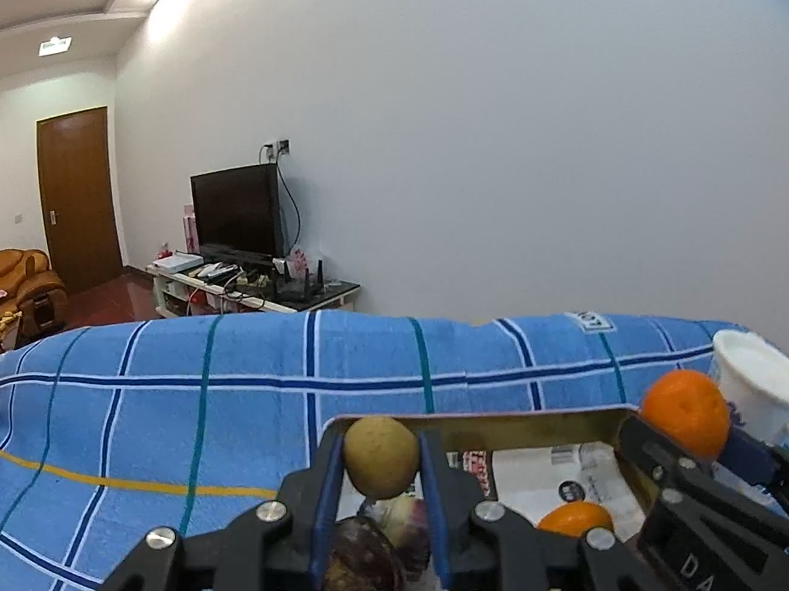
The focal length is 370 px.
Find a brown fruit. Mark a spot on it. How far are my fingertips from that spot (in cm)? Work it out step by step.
Where the fingertips would meet: pixel (379, 445), depth ≈ 13.1 cm
Brown fruit: pixel (379, 446), depth ≈ 10.8 cm
Forward = object depth − fingertip depth = 10.8 − 13.1 = -2.3 cm
Right of the fingertips ≈ 0.0 cm
Down from the fingertips ≈ -0.5 cm
Total distance = √(forward² + right² + down²) = √((-2.3)² + 0.0² + (-0.5)²) = 2.4 cm
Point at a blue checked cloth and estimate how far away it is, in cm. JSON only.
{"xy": [191, 414], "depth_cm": 22.9}
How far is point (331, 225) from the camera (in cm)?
151.5
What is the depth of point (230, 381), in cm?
24.3
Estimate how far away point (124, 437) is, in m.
0.21
